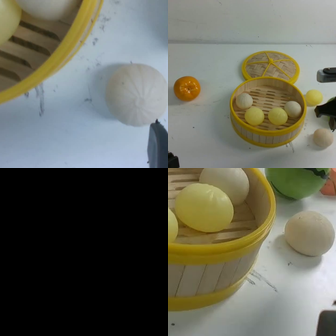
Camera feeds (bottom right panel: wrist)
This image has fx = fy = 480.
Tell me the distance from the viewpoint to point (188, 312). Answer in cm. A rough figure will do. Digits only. 39
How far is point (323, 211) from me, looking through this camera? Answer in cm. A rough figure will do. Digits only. 61
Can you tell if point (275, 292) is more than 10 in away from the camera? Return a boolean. True
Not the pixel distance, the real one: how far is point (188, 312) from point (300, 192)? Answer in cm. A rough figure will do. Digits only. 24
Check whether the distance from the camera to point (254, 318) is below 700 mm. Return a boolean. True
